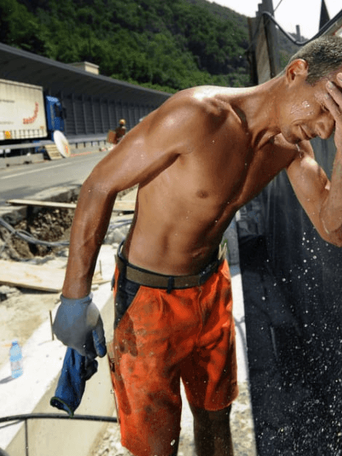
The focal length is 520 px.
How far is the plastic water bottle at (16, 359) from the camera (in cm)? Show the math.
Endpoints: (15, 339), (16, 378)
Actual size ≈ 23.5 cm
Size in the image = √((16 - 15)² + (378 - 339)²) = 39 px
Depth = focal length · actual size / size in the image = 520 · 23.5 / 39 = 313.3 cm
